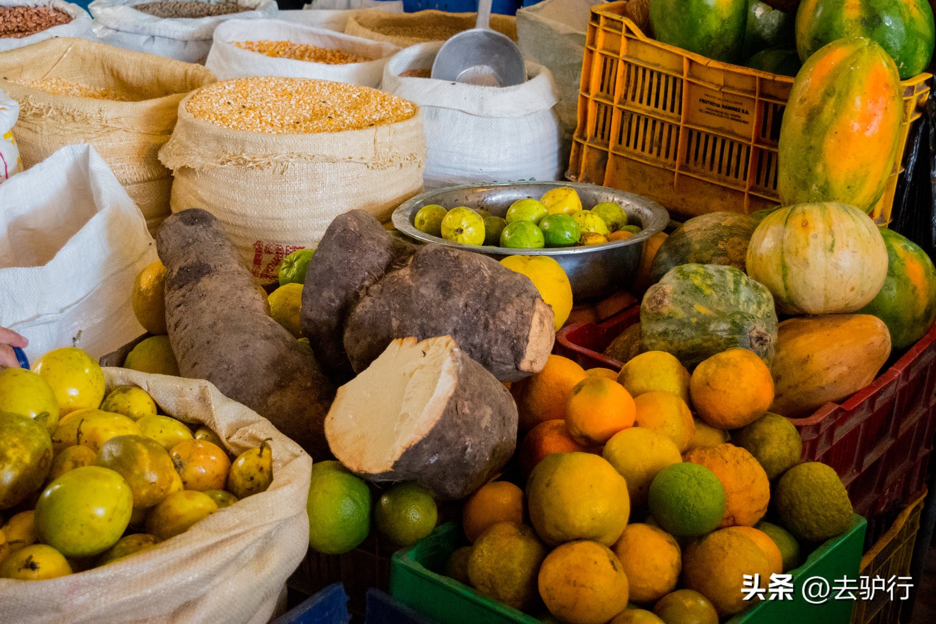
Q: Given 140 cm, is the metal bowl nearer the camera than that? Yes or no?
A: No
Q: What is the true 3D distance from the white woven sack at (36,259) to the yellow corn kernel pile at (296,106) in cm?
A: 52
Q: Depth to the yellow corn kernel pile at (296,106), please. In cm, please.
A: 244
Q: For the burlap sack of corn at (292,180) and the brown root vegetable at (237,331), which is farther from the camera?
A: burlap sack of corn
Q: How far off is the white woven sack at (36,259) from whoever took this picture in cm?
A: 232
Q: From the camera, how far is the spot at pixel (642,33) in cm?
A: 239
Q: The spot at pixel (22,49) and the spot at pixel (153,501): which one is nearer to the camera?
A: spot at pixel (153,501)
